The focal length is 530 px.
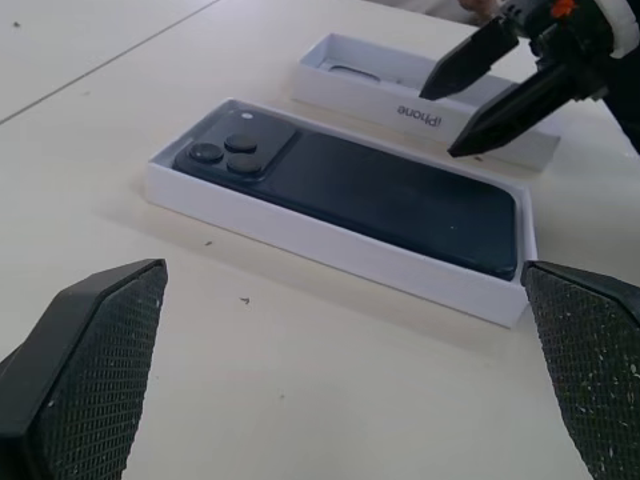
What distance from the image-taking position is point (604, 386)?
0.079m

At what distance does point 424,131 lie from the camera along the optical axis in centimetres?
36.2

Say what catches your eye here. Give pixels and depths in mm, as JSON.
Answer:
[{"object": "lid", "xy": [367, 87], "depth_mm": 361}, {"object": "white box", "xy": [272, 211], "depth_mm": 224}]

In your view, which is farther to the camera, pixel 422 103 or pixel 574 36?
pixel 422 103

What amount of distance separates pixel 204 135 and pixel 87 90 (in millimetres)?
114

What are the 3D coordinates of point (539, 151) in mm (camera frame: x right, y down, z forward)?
(143, -58, 349)

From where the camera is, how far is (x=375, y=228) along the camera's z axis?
0.740 feet

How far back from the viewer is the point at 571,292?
89 millimetres

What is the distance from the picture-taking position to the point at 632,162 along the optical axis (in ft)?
1.313

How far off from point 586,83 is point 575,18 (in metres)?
0.034

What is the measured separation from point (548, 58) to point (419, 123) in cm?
9.6

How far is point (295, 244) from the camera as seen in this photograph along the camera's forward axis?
23.0 centimetres

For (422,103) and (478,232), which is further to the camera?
(422,103)

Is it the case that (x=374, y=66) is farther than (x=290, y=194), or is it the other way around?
(x=374, y=66)

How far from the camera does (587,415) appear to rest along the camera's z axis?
0.083 metres

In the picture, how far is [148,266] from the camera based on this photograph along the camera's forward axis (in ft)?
0.317

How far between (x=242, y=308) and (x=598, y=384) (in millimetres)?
141

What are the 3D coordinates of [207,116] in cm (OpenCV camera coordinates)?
(-5.8, -6.4, 26.8)
